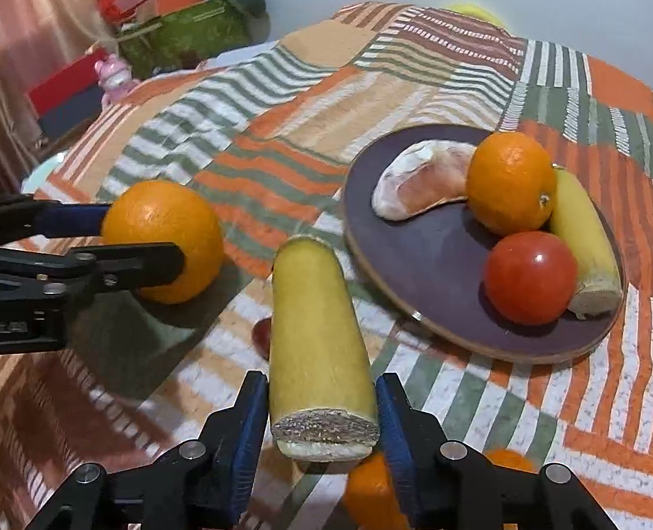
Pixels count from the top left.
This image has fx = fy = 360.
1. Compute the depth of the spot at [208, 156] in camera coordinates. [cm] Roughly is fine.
The camera is 28 cm from the spot at [208, 156].
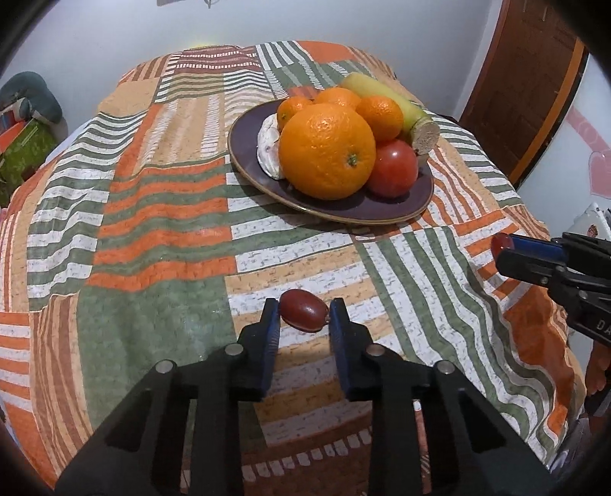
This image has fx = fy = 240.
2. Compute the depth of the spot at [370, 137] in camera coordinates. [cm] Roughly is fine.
The camera is 14 cm from the spot at [370, 137].
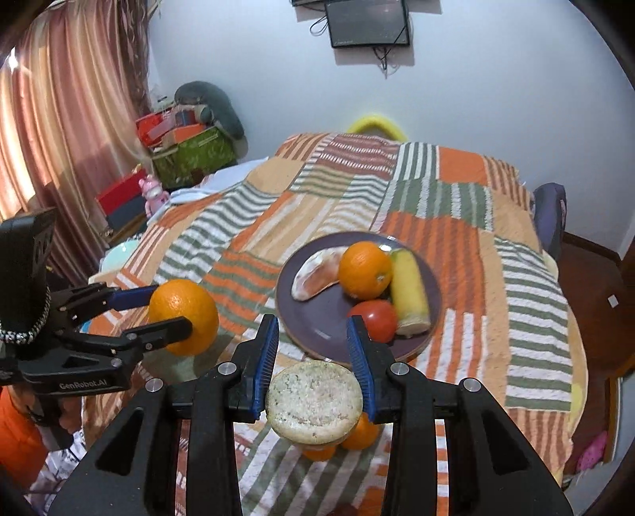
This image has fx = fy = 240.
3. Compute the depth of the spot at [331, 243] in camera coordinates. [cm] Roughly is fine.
The camera is 33 cm from the spot at [331, 243].
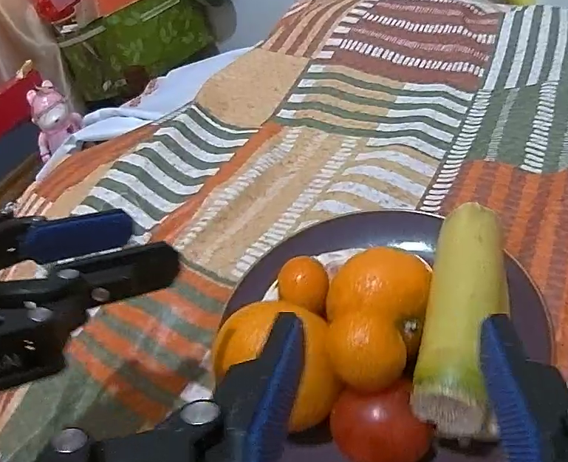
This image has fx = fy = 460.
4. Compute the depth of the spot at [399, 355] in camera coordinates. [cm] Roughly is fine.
The camera is 19 cm from the spot at [399, 355].
